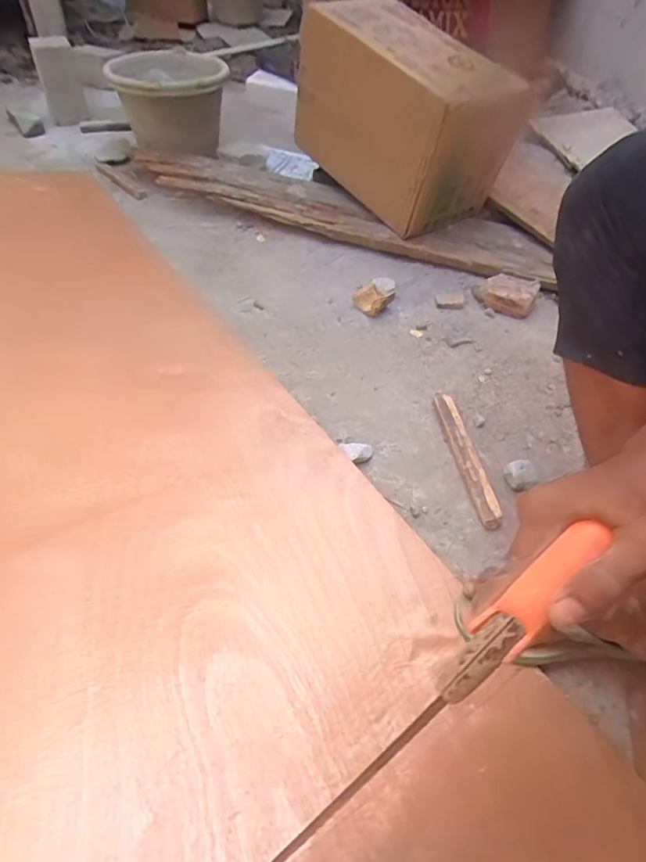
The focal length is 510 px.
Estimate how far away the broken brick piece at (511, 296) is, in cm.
102.4
